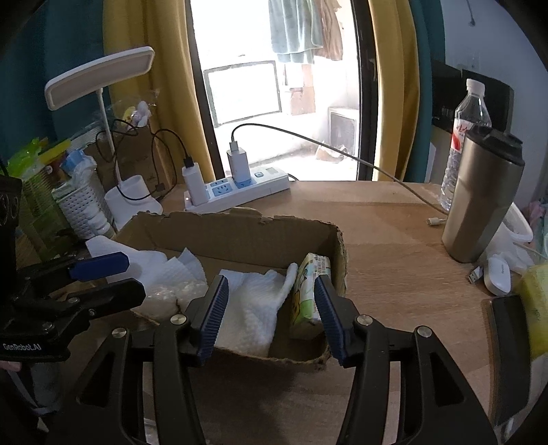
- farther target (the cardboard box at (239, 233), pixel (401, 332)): cardboard box at (239, 233)
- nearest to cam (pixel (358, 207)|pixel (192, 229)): pixel (192, 229)
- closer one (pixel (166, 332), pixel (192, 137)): pixel (166, 332)
